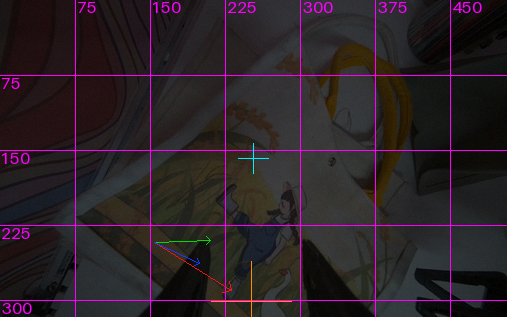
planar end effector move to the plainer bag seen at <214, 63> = left by 5.1 cm, up by 8.5 cm
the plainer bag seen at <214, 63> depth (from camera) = 22.4 cm
